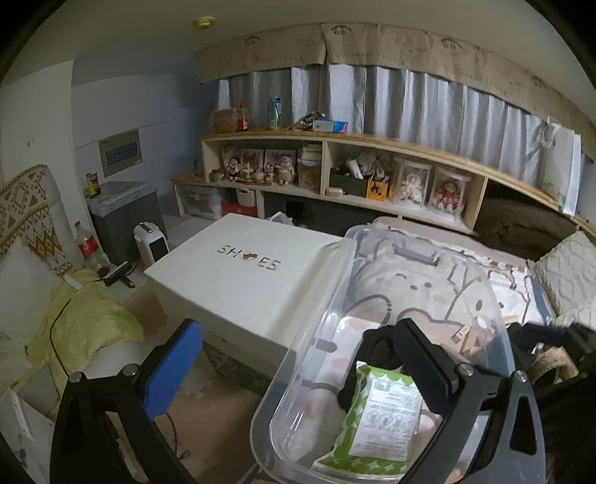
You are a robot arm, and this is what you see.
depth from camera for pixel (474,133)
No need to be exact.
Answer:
About 75 centimetres from the camera.
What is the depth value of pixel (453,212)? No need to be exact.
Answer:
Somewhere near 82 centimetres.
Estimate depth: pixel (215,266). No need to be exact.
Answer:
Its depth is about 36 centimetres.
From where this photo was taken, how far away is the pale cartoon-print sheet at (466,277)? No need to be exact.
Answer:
Its depth is about 32 centimetres.
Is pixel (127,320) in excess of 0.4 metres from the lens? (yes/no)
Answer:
Yes.
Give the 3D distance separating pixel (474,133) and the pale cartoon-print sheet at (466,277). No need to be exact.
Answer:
Just about 98 centimetres.
